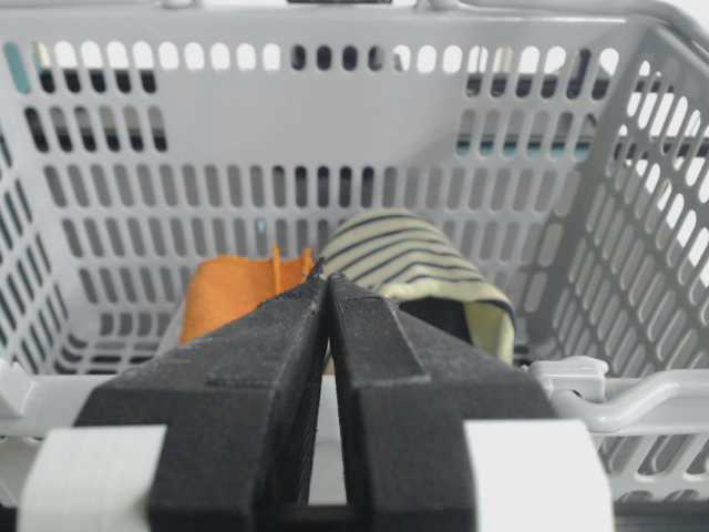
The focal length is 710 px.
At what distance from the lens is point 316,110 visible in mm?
415

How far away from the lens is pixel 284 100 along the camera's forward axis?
41.0 centimetres

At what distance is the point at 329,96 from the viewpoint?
1.342 feet

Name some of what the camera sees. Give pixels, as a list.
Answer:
- slipper (403, 261)

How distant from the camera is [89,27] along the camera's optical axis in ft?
1.229

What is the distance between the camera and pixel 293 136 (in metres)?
0.427

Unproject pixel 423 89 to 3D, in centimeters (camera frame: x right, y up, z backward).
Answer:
(4.7, 10.0, -40.8)

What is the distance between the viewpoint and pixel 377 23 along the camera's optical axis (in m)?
0.378

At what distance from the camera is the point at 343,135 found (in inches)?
16.83

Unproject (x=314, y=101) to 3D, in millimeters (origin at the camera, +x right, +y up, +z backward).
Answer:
(-16, 93, -411)

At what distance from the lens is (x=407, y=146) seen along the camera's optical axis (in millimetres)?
434
